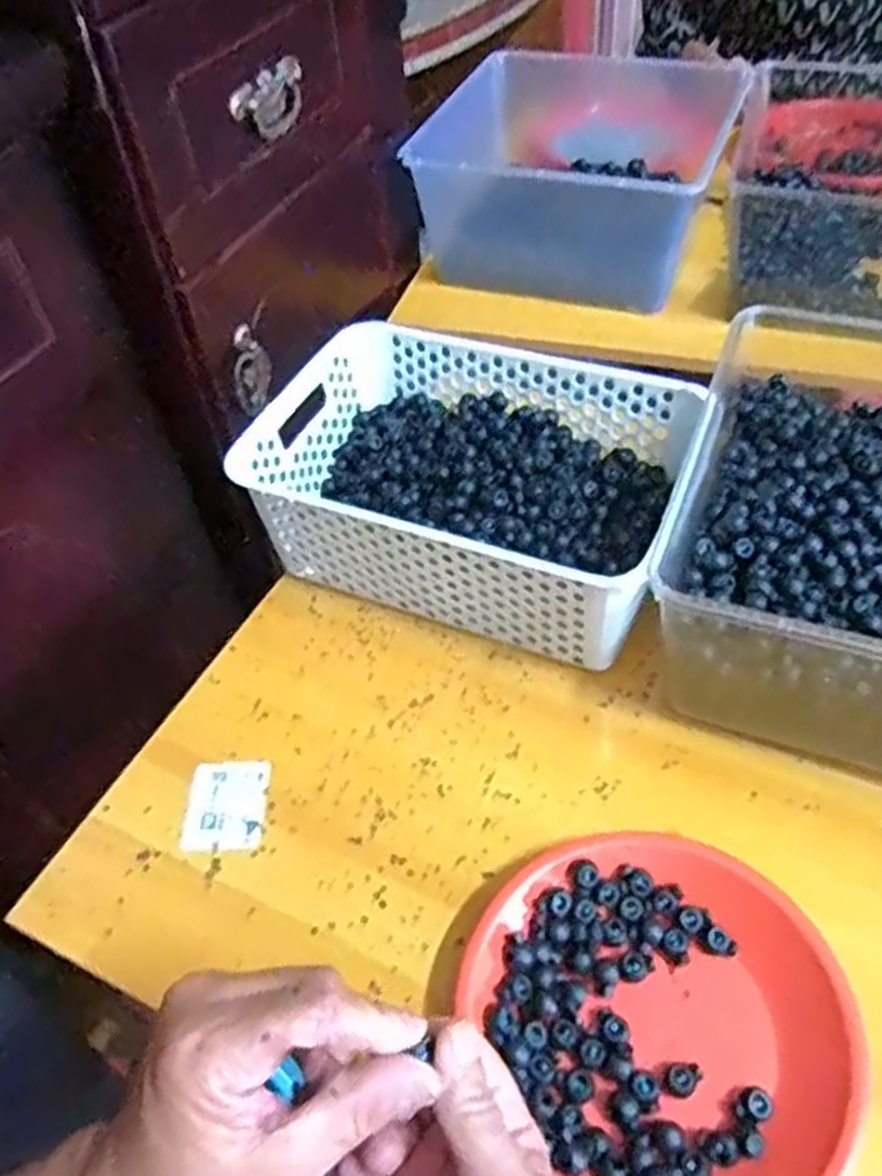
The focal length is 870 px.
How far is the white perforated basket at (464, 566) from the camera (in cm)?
65.5
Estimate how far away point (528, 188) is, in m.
0.889
